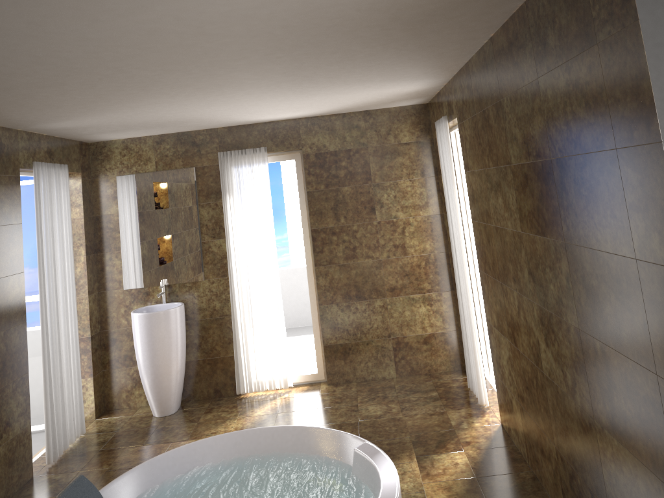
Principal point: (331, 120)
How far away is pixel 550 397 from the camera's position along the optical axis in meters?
2.81

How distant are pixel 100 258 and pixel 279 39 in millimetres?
3726

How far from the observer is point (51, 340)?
433cm

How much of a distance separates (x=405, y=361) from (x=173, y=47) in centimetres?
389

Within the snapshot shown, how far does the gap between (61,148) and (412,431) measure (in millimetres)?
3677

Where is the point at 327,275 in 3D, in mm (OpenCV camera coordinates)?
(-40, 1468, 5280)

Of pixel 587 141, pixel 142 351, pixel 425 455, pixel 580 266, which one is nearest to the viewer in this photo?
pixel 587 141

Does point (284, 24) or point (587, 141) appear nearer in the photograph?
point (587, 141)

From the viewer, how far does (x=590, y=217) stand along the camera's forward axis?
211 centimetres

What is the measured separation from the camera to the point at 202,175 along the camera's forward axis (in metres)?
5.43

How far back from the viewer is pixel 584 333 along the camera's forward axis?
90.1 inches

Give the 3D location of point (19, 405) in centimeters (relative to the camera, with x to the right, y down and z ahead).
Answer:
(-219, 200, 392)

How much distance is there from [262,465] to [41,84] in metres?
2.71

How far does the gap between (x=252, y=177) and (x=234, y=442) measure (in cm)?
230

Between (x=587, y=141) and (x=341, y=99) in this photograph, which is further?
(x=341, y=99)

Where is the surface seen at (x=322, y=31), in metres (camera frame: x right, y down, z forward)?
(-0.04, -0.42, 2.63)

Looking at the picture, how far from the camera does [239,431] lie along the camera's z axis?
12.6 ft

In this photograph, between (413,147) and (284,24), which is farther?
(413,147)

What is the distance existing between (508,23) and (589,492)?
2.15 metres

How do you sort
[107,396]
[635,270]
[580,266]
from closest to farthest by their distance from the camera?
[635,270] → [580,266] → [107,396]

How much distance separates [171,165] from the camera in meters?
5.44

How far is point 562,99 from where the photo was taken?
2.23 m

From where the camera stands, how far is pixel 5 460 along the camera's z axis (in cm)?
370
